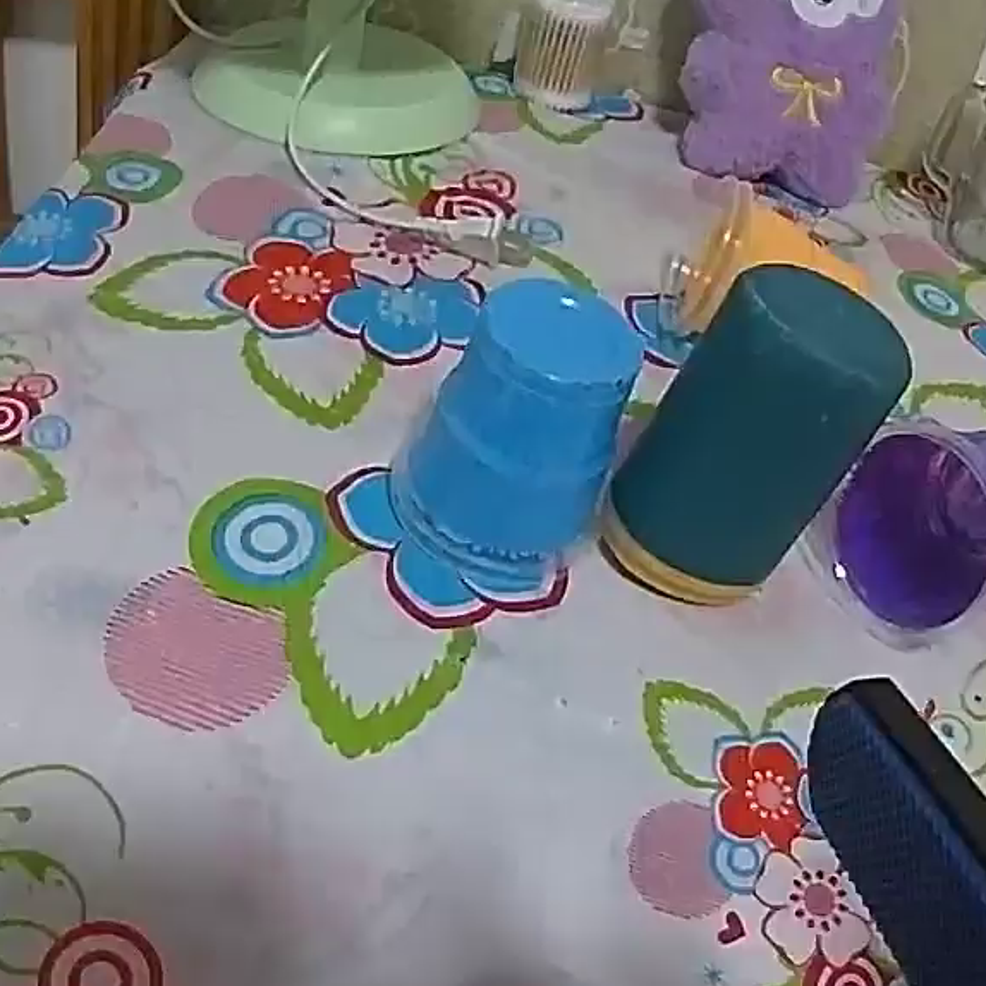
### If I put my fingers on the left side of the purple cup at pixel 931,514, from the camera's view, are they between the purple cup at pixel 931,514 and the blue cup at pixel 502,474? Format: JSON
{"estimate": "yes"}

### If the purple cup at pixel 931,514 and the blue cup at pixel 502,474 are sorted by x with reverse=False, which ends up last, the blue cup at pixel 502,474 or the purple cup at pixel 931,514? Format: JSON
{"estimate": "the purple cup"}

